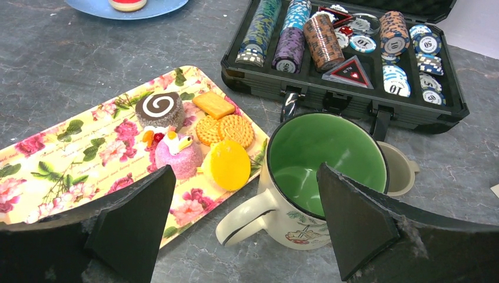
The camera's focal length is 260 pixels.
Set the gripper width for the swirl cake at pixel (160, 107): how wide is it, in m? Reply in plain English. Answer: roughly 0.058 m
How far off is the swirl cake at pixel (160, 107) from the green-lined mug at pixel (318, 138), in m? Reply in plain English. Answer: roughly 0.194 m
